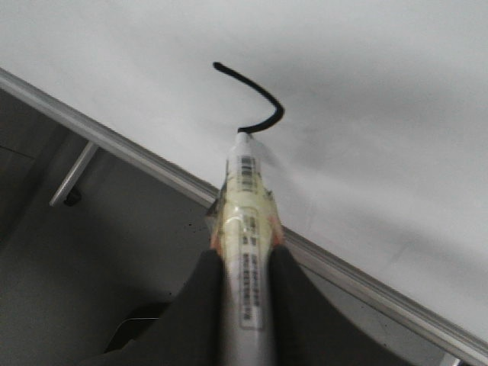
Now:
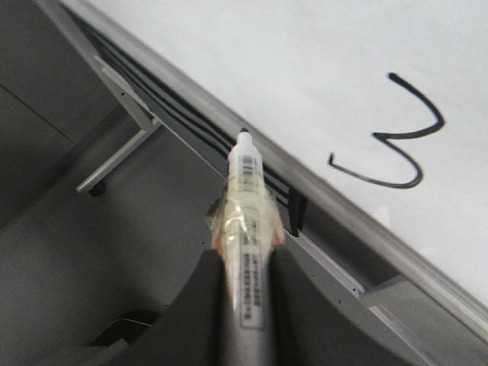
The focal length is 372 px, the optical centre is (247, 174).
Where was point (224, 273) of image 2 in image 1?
on the gripper
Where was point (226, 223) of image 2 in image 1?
moved
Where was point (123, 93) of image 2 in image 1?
hidden
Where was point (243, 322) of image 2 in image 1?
moved
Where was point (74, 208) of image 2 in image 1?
[55, 222]
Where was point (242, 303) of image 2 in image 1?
moved
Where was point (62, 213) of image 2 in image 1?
[46, 230]
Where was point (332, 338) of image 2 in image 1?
on the gripper
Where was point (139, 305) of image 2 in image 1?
[144, 299]
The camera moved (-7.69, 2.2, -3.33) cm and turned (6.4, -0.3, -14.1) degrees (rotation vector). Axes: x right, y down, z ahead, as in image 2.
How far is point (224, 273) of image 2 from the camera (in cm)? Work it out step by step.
In image 1: it moves with the camera, so can't triangulate
Depth ≈ 10.0 cm
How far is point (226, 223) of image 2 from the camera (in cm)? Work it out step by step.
In image 1: it moved, so can't triangulate
Depth ≈ 11.5 cm
